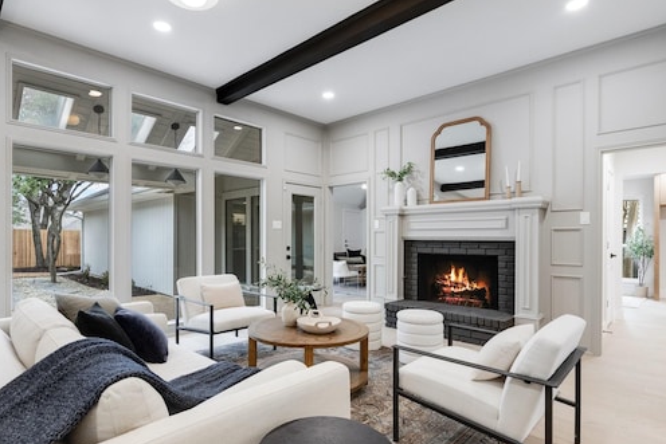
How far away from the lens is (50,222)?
12.0 ft

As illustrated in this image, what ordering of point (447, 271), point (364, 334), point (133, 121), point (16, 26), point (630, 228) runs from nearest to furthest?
1. point (364, 334)
2. point (16, 26)
3. point (133, 121)
4. point (447, 271)
5. point (630, 228)

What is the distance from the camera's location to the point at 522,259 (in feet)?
13.6

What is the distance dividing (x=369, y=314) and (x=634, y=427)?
2077 mm

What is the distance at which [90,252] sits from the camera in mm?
3909

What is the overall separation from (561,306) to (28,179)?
5617 millimetres

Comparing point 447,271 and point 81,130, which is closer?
point 81,130

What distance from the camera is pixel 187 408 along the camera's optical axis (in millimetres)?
1232

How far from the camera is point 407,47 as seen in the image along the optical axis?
3.91 m

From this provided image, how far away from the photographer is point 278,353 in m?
3.61

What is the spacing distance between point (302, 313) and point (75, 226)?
2.69 m

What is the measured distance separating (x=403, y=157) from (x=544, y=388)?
408cm

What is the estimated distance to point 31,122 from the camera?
345cm

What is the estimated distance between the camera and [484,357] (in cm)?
201

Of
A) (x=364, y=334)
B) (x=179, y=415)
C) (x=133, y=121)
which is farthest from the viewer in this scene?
(x=133, y=121)

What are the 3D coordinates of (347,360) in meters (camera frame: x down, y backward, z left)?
(1.27, -3.39, -0.12)

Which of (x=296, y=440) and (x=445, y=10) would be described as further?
(x=445, y=10)

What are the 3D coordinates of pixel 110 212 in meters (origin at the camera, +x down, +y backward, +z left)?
(-0.10, -3.98, 2.46)

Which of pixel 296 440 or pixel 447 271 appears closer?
pixel 296 440

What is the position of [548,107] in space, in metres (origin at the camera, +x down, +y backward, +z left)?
(-1.25, -4.27, -2.37)

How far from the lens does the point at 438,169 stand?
509 cm

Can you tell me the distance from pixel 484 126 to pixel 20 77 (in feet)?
16.5

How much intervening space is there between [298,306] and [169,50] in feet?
9.80
